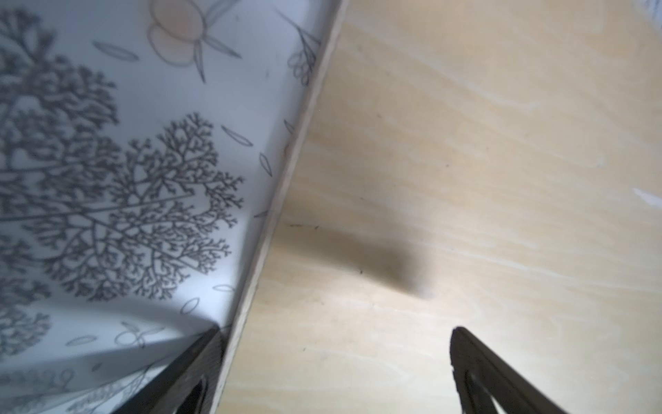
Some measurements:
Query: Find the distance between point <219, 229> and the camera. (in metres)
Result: 0.08 metres
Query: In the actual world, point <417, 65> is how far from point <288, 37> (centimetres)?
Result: 5 centimetres
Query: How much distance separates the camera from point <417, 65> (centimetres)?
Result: 8 centimetres
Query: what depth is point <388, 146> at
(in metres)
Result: 0.09 metres
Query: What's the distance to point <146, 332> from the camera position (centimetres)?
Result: 8 centimetres
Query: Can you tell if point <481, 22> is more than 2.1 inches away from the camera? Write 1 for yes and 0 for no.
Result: 1
